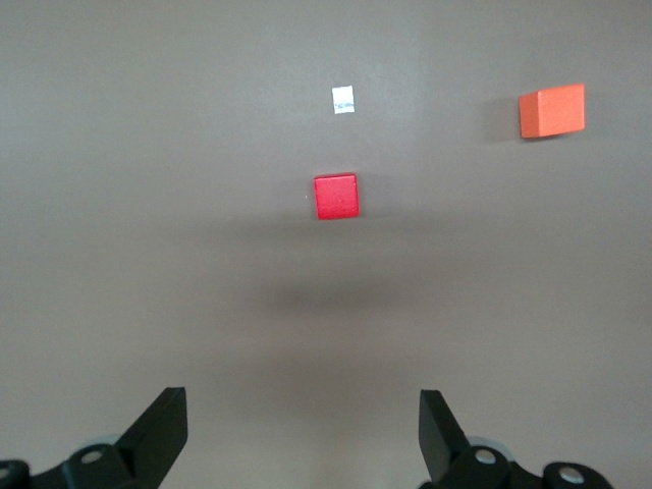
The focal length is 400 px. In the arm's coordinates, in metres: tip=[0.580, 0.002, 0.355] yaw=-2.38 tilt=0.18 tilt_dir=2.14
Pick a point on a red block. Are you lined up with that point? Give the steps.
Red block: pixel (336, 191)
Where the gripper would land: (330, 223)
Error right in the image ≈ 0.009 m
Error up in the image ≈ 0.047 m
Image right, in the arm's axes = (cos(yaw), sin(yaw)) = (cos(-2.38), sin(-2.38)) = (-0.724, -0.690)
Image up, in the arm's axes = (-sin(yaw), cos(yaw)) = (0.690, -0.724)
Move = error right * image right + error up * image up = 0.009 * (-0.724, -0.690) + 0.047 * (0.690, -0.724) = (0.026, -0.040) m
New position = tip + move = (0.580, 0.002) + (0.026, -0.040) = (0.606, -0.038) m
Distance to move = sqrt(0.026^2 + (-0.040)^2) = 0.048 m
Lined up (within 0.02 m)? 0.048 >= 0.02, so no
